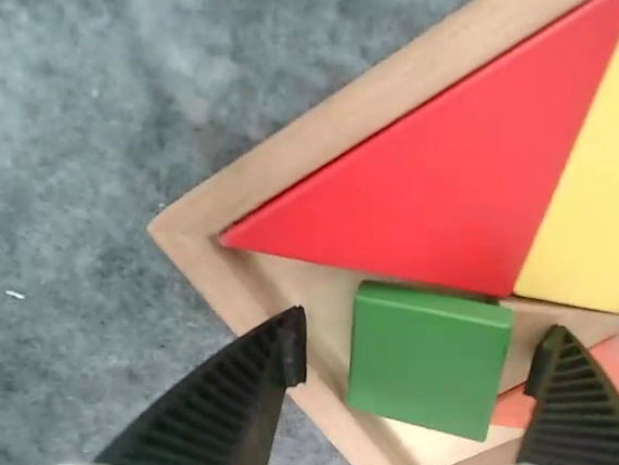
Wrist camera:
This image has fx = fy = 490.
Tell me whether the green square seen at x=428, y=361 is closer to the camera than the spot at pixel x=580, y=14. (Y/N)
N
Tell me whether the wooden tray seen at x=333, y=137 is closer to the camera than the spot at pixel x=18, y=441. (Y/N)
Y
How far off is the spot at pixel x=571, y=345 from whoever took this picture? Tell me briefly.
Approximately 0.10m.
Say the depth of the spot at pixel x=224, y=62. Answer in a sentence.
Its depth is about 0.10m.
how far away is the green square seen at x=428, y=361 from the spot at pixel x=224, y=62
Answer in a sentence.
It comes to 0.08m.
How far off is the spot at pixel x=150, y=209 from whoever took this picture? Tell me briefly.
Depth: 0.12m.
